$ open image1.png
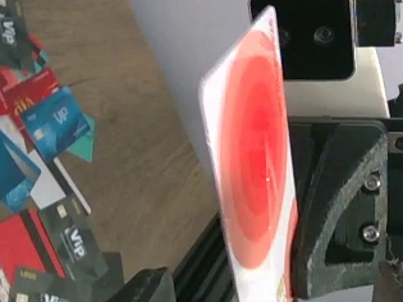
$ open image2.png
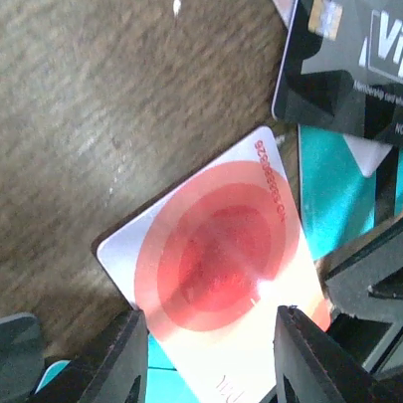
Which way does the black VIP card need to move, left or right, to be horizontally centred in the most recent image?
Left.
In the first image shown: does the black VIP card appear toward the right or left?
Left.
